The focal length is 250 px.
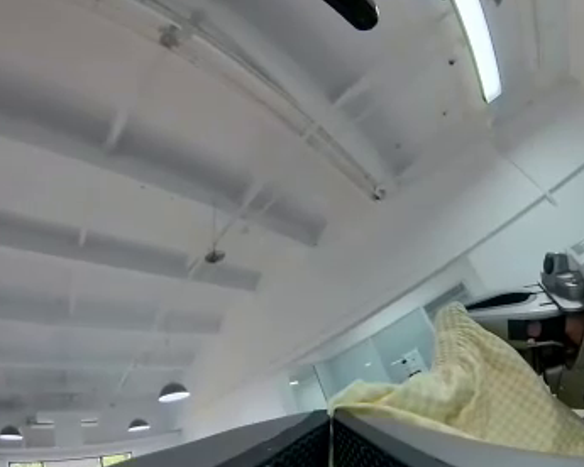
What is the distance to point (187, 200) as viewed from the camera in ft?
9.204

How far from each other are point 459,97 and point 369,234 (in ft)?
6.700

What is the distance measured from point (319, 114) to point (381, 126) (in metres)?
0.825

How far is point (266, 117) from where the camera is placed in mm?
2285

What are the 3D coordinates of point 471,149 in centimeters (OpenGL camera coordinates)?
(214.8, 112.5, -270.5)

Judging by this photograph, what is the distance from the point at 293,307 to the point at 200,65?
335.0 cm

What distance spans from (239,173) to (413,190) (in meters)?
2.140

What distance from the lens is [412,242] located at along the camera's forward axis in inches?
115.85

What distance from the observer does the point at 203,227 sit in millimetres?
3367

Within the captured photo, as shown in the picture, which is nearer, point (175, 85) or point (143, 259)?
point (175, 85)

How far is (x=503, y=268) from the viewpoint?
218.7 centimetres

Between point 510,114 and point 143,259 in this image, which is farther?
point 143,259

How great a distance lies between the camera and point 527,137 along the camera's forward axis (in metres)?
2.272

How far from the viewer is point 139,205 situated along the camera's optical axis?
9.194ft

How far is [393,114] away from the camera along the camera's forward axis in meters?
2.607

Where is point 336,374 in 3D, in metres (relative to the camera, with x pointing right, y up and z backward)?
(0.958, -3.209, -5.167)

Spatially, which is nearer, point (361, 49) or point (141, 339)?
point (361, 49)

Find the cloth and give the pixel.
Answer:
(495, 390)
